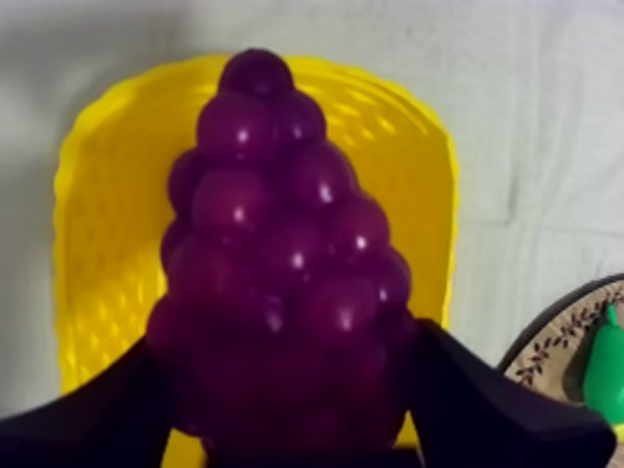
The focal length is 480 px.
In this photo, does pixel 8,388 lie less than 10cm from the point the shot was taken from? Format: JSON
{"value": false}

Is it pixel 137,49 or pixel 90,315 that's closer to the camera? Format: JSON
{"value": "pixel 90,315"}

is pixel 556,189 closer than 73cm to the camera
Format: JSON
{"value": true}

How far is pixel 556,189 from pixel 538,142? Report lengths in centimeters. A rough figure will do. Format: JSON
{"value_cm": 4}

Less than 20cm between the lens and pixel 538,142? Format: JSON
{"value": false}

16cm — is pixel 614,162 closer than that to the camera? Format: JSON
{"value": false}

Looking at this photo, what's the depth of pixel 18,215? Report lengths in centimeters. A rough figure will do. Format: JSON
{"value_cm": 31}

Distance between pixel 8,388 and pixel 137,49 please
Report lengths in centimeters. A rough figure will do. Format: JSON
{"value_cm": 28}

